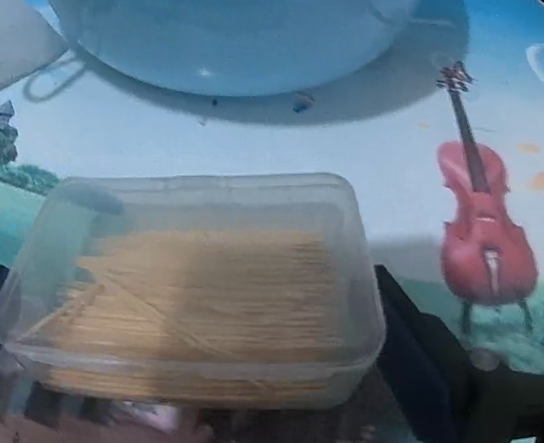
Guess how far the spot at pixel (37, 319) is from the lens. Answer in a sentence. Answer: Its depth is about 3.7 in.
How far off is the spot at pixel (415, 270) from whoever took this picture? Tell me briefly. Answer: 5.9 in.
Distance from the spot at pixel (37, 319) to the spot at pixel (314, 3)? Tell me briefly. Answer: Just about 4.7 in.
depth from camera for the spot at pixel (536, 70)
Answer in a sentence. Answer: I'd estimate 8.5 in.
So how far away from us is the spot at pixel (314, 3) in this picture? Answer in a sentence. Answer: The camera is 4.8 in from the spot at pixel (314, 3).
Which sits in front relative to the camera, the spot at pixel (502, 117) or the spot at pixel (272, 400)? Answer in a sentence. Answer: The spot at pixel (272, 400) is nearer the lens.
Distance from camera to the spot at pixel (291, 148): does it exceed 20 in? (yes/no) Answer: No
